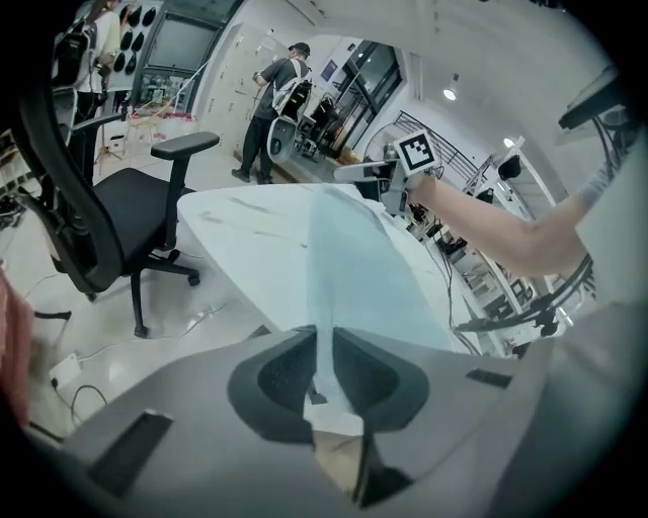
[INFO] point 265,266 depth: 138 millimeters
[INFO] point 309,191 camera range: 325 millimeters
[INFO] camera distance point 443,156 minus point 452,300: 4209 millimeters
